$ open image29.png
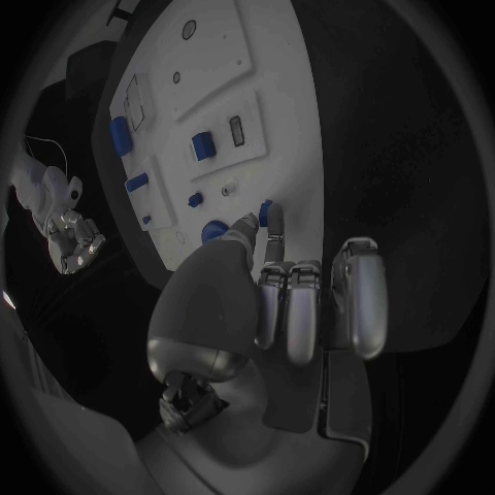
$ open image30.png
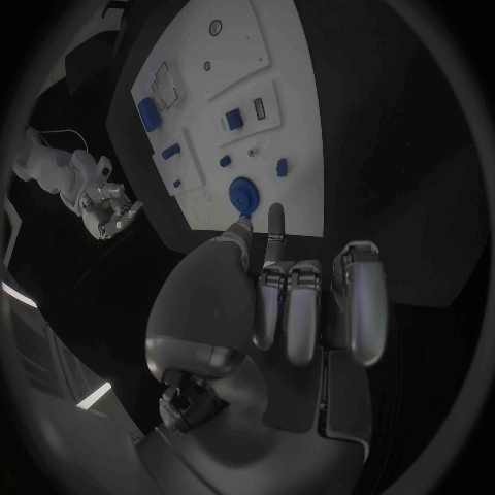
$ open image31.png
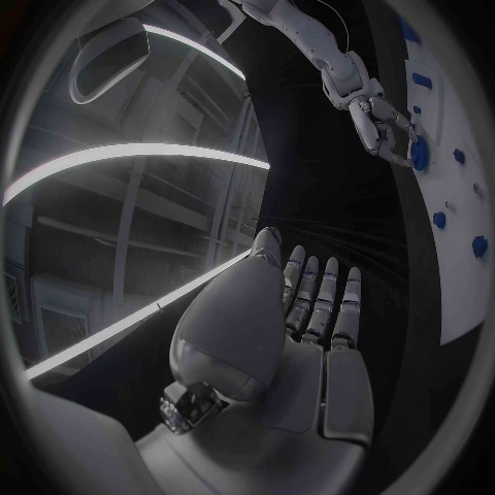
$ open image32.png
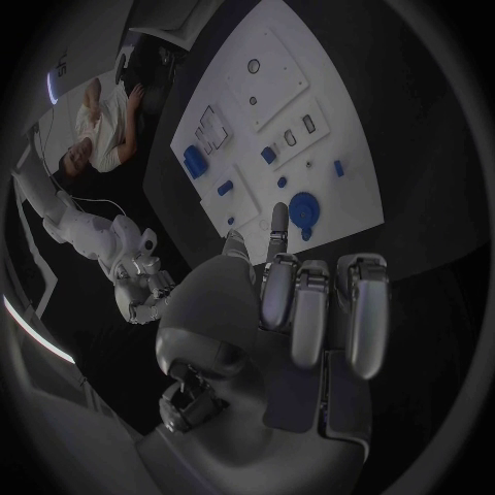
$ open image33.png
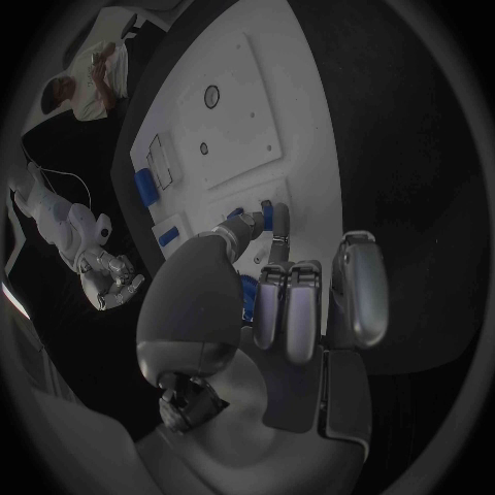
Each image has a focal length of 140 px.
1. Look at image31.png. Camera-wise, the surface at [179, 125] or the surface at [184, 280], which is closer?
I'd say the surface at [179, 125].
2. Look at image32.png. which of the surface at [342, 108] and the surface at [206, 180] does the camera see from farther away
The surface at [206, 180] is the farther one.
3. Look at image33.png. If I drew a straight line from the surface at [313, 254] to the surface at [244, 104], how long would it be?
It comes to 14.5 cm.
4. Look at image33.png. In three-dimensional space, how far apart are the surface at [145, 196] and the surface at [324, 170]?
I'd say 29.1 cm.
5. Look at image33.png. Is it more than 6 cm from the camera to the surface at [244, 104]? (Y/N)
Y.
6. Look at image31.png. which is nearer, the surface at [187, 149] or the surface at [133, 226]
The surface at [187, 149], I think.
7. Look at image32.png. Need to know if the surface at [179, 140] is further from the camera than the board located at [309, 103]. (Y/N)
Y.
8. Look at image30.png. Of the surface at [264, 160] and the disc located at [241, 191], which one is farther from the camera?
The disc located at [241, 191] is further.
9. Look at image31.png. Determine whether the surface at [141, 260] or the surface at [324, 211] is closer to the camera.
The surface at [324, 211] is closer.
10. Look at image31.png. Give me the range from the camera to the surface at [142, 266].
Its depth is about 187.7 cm.
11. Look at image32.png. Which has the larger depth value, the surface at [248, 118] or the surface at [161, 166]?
My answer is the surface at [161, 166].
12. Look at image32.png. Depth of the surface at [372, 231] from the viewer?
Estimated at 20.8 cm.
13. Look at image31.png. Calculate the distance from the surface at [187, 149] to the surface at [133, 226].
Close to 118.7 cm.
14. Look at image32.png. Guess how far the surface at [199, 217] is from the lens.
42.6 cm.
